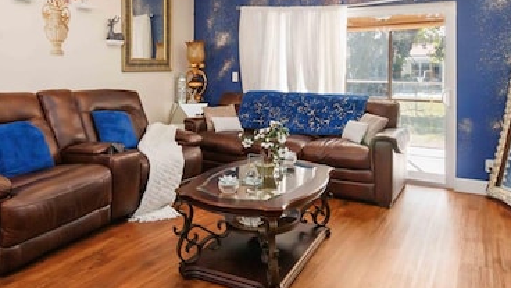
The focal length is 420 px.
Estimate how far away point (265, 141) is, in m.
2.77
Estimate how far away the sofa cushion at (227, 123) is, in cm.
496.1
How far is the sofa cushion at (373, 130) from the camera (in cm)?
419.5
